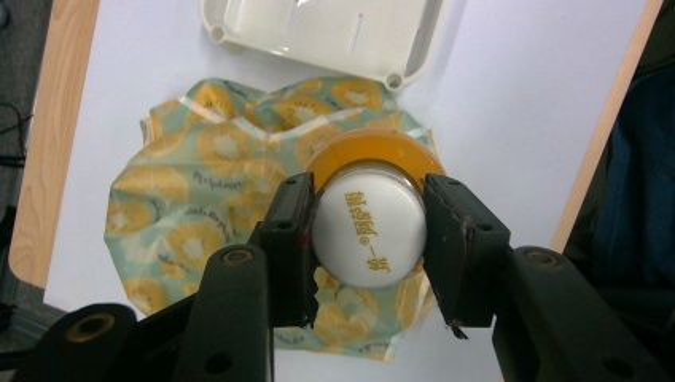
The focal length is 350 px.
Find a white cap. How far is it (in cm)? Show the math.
Position in the image: (368, 226)
Edge pixels: (369, 164), (369, 287)
Span in the image = 287 − 164 = 123 px
True span ≈ 3.5 cm
Depth = focal length × true span / span in the image = 350 × 3.5 / 123 = 10.0 cm
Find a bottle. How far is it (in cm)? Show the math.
Position in the image: (371, 164)
Edge pixels: (318, 192), (426, 222)
Span in the image = √((426 − 318)² + (222 − 192)²) = 112 px
True span ≈ 3.0 cm
Depth = focal length × true span / span in the image = 350 × 3.0 / 112 = 9.4 cm
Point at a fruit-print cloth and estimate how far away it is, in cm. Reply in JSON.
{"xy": [234, 137], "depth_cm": 26.3}
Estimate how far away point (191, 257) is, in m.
0.297
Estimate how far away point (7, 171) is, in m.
1.120
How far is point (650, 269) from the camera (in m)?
0.368
